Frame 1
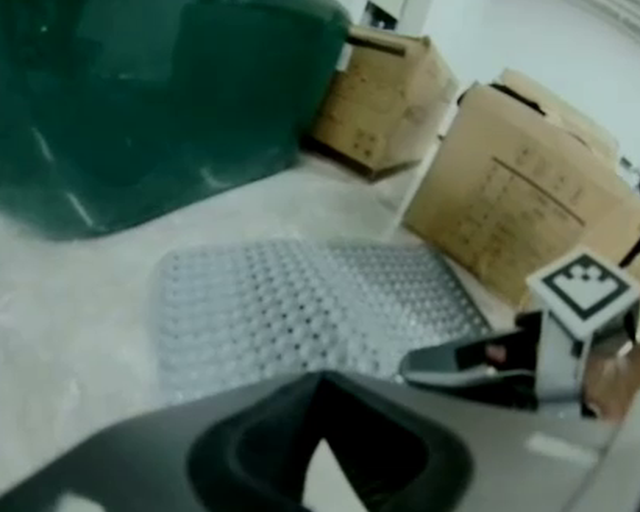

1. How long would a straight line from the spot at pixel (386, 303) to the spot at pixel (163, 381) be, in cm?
39.7
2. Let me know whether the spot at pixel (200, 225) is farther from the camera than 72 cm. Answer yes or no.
No
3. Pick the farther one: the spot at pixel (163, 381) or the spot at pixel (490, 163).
spot at pixel (490, 163)
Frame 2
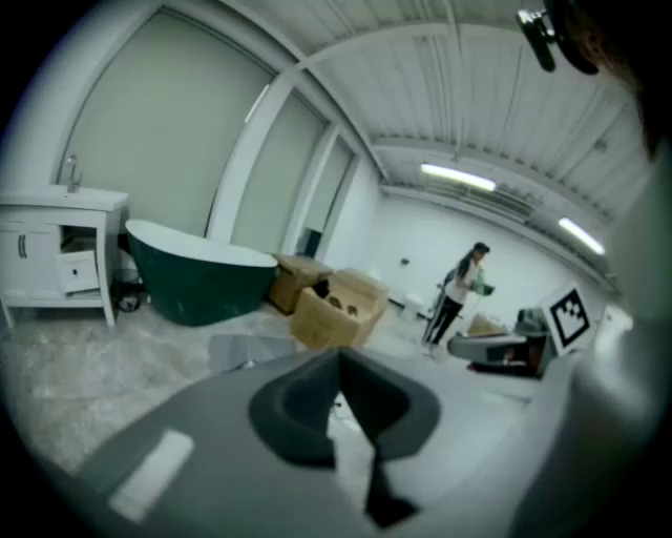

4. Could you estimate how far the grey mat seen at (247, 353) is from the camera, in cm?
88.3
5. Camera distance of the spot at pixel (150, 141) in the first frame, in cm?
32.9
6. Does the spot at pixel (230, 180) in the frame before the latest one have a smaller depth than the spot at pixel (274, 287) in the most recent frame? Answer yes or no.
Yes
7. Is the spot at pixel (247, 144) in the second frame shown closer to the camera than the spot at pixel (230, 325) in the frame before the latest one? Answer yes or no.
No
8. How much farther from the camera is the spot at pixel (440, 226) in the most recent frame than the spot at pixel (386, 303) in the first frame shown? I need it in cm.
250.4
